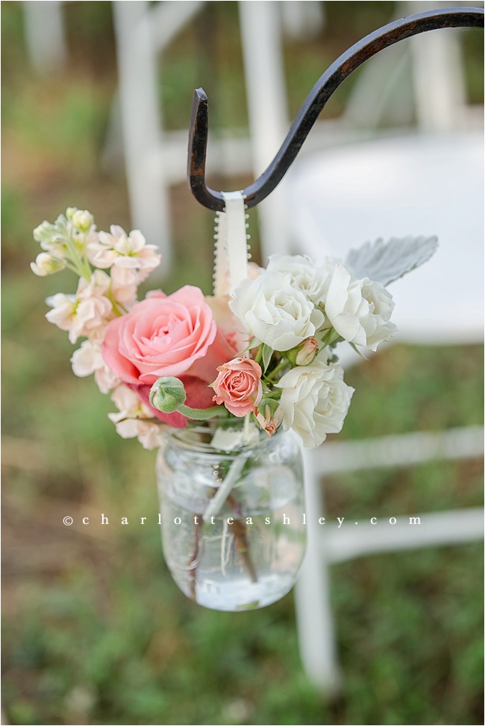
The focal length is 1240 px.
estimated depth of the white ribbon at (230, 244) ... 703 millimeters
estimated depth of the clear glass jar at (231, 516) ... 746 millimeters
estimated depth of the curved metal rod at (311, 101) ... 683 millimeters
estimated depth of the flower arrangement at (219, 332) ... 701 millimeters
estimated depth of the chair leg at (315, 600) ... 1427 millimeters
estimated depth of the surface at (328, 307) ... 663 millimeters
